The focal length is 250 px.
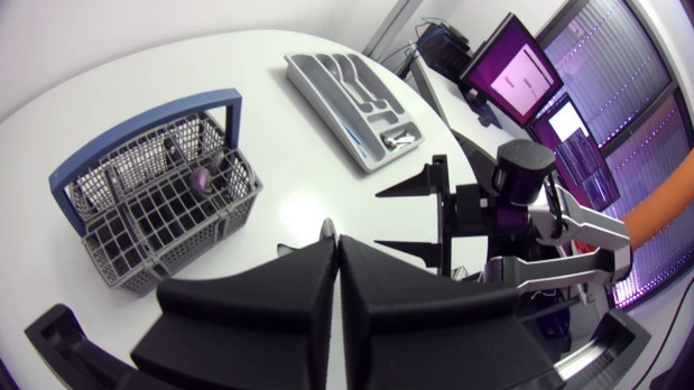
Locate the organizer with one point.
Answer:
(349,90)

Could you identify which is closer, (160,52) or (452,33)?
(160,52)

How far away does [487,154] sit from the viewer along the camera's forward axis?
1017 mm

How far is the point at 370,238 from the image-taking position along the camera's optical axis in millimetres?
480

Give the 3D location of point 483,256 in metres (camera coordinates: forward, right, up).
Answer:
(0.636, 0.389, -0.179)

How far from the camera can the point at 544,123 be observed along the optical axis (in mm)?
1222

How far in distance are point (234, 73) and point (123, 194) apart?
1.431 ft

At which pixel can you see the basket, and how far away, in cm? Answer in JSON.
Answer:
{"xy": [159, 209], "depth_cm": 21.6}

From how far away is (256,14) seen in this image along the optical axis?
0.606 m

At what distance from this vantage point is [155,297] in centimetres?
25.5

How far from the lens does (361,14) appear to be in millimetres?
955

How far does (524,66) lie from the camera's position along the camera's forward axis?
3.130 feet

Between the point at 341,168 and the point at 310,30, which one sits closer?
the point at 341,168

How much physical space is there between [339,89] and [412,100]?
0.385m

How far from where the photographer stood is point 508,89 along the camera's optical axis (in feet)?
3.539

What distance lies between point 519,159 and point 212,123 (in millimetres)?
373

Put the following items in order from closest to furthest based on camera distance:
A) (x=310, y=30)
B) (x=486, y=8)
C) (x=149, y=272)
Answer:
1. (x=149, y=272)
2. (x=310, y=30)
3. (x=486, y=8)

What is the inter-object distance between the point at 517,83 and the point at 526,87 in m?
0.086

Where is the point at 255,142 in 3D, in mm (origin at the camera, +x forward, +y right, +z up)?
(455, -175, 98)
